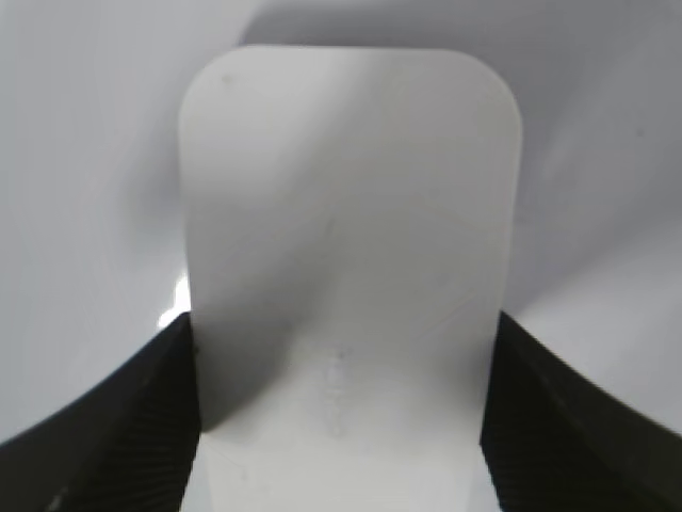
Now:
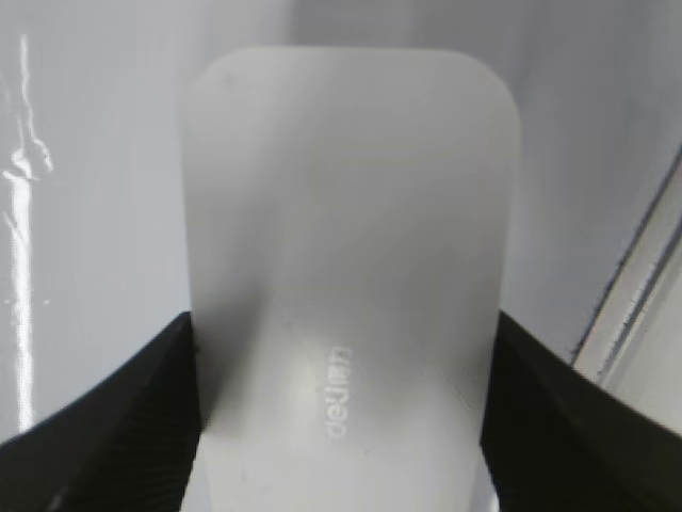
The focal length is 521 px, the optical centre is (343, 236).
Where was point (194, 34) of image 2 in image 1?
out of view
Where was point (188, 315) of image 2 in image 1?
on the gripper
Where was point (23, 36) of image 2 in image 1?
out of view
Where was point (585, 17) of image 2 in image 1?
out of view
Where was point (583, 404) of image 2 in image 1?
on the gripper
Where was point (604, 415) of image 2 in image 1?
on the gripper
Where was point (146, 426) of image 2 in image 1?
on the gripper
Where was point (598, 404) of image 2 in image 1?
on the gripper
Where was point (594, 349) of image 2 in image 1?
out of view
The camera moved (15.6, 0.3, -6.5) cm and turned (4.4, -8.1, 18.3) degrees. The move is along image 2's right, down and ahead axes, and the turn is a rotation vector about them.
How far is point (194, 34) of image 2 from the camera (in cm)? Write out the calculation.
Match in image 1: out of view, so can't triangulate
Estimated depth: about 17.0 cm
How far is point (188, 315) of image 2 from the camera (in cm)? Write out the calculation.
Match in image 1: it moves with the camera, so can't triangulate
Estimated depth: about 11.3 cm
